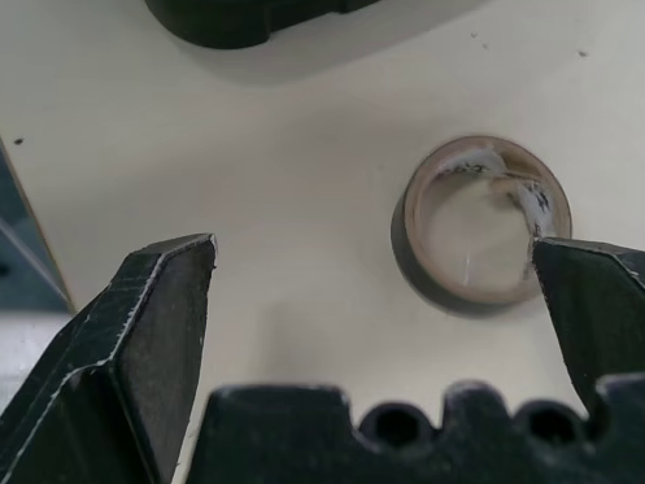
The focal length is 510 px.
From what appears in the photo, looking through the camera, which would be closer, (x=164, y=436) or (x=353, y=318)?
(x=164, y=436)

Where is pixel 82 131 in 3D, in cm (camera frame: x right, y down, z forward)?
(-7.3, -3.4, 15.7)

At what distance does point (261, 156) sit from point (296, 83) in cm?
2.9

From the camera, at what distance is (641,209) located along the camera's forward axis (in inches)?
6.27

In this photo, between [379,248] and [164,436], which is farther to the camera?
[379,248]

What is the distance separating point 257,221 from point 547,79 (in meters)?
0.112

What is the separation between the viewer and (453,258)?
14.2 centimetres

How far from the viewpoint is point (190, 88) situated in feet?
0.535

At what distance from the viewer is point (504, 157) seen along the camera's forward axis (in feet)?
0.504

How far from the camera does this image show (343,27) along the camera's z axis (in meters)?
0.174

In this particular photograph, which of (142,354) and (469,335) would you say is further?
(469,335)

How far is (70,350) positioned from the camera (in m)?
0.061

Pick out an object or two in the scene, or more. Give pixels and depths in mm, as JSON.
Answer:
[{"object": "tape roll", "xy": [484, 239], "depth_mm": 145}]

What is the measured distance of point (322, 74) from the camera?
16.7cm

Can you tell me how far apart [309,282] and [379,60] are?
3.18 inches

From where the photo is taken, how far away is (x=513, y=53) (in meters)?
0.177

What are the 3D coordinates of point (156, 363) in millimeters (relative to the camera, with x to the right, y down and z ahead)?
(-22, 16, 70)

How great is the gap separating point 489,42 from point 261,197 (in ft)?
0.328
